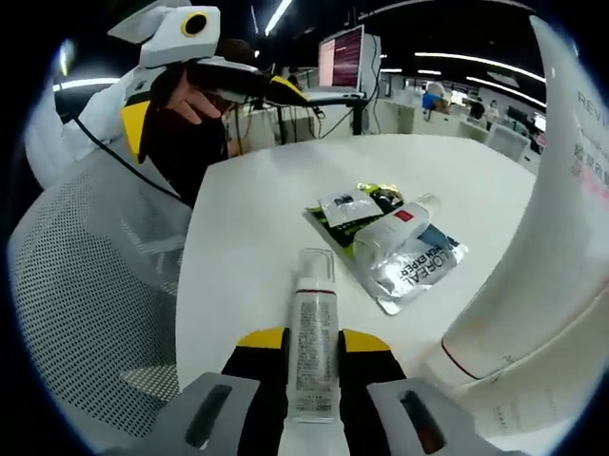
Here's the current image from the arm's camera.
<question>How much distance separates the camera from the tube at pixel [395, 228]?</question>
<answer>6.3 inches</answer>
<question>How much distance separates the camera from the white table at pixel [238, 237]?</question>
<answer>8.6 inches</answer>
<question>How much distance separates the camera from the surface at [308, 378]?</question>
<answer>3.2 inches</answer>
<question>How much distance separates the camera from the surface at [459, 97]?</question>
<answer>122.5 inches</answer>
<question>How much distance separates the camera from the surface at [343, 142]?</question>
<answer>19.6 inches</answer>
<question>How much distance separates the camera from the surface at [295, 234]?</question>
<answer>8.6 inches</answer>
